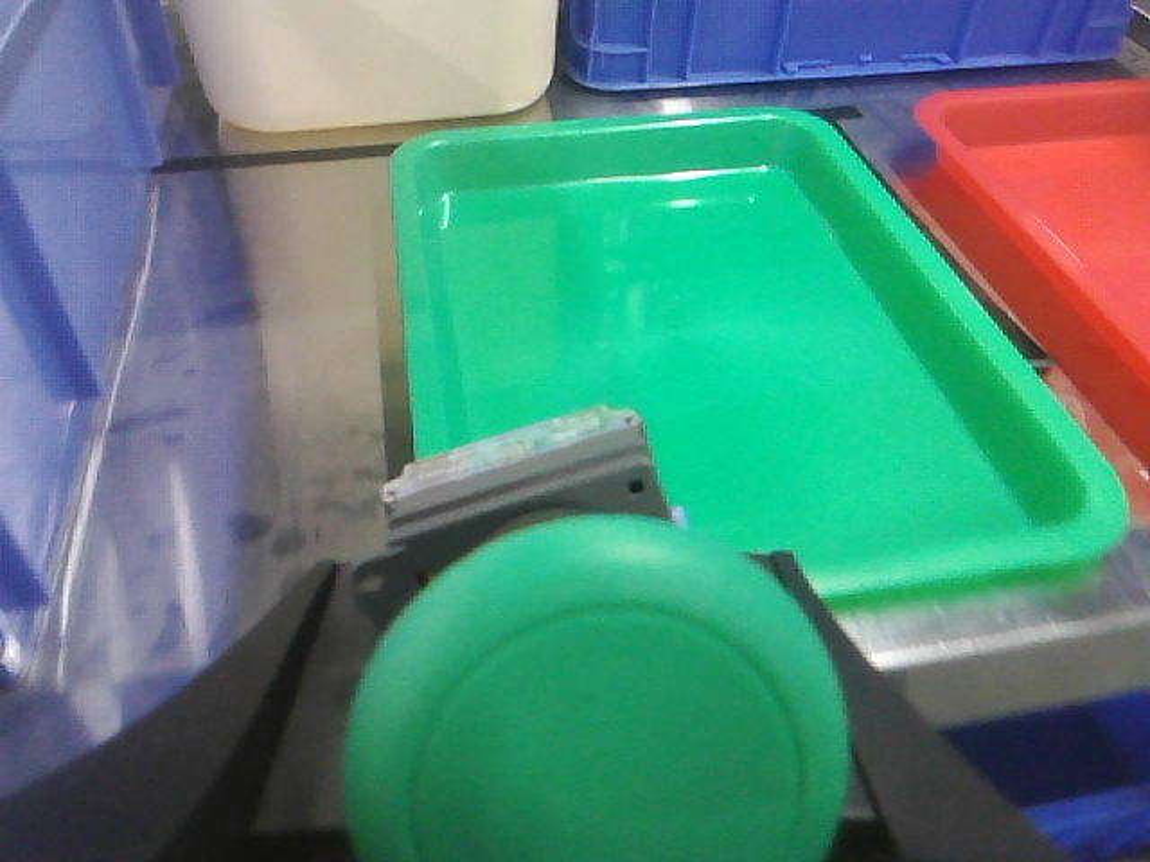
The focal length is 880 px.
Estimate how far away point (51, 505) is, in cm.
33.8
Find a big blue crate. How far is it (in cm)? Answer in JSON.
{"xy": [620, 43], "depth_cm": 58.8}
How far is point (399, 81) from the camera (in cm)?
55.2
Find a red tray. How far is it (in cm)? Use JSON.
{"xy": [1035, 187], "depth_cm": 53.1}
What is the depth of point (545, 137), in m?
0.513
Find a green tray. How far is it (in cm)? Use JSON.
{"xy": [712, 273], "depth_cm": 46.9}
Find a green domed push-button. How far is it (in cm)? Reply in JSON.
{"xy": [604, 690], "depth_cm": 7.0}
